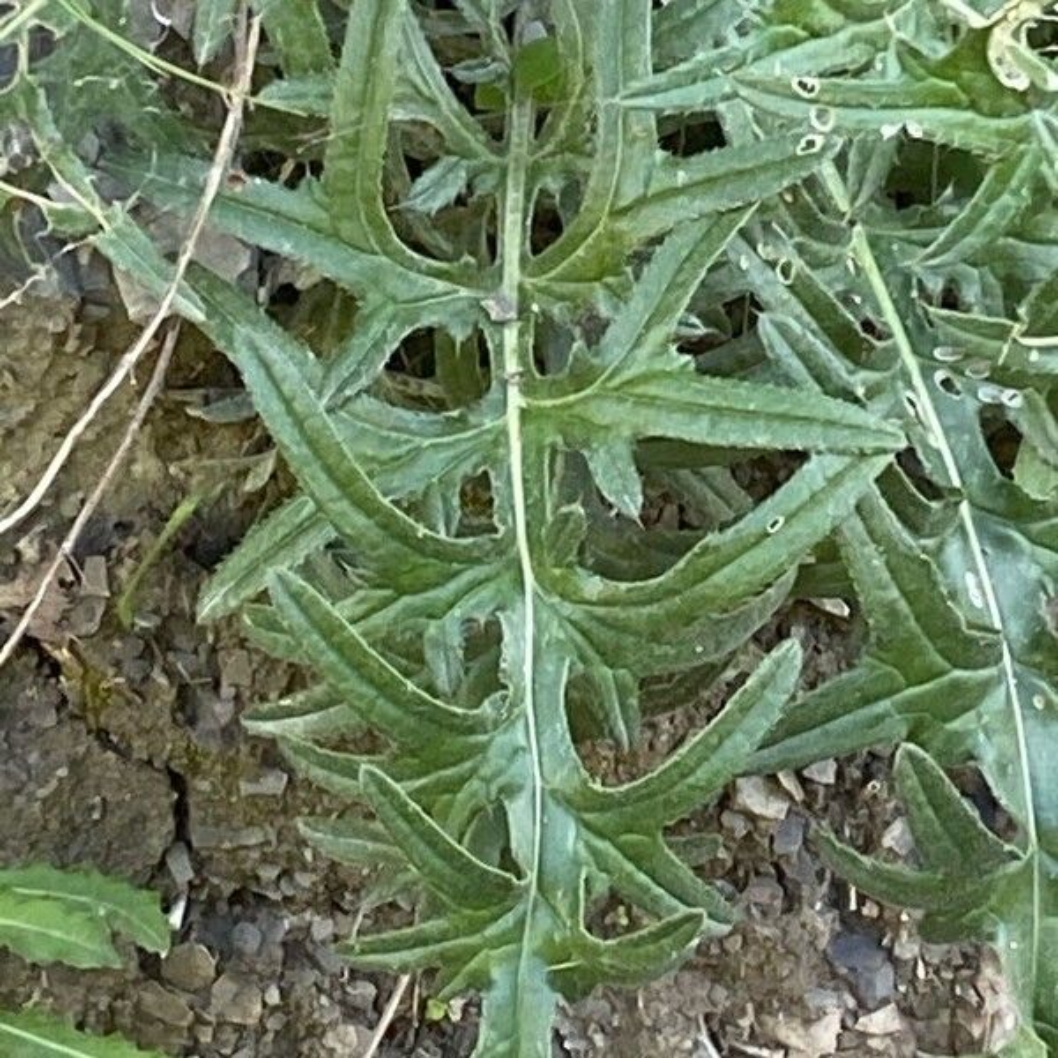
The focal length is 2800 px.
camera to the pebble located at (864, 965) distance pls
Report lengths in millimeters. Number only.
772
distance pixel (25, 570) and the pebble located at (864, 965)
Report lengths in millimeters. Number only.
253
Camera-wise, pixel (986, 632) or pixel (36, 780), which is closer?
pixel (986, 632)
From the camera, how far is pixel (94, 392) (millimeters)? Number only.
724
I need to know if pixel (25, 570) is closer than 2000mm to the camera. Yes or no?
yes
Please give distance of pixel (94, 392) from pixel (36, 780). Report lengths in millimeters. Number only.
105
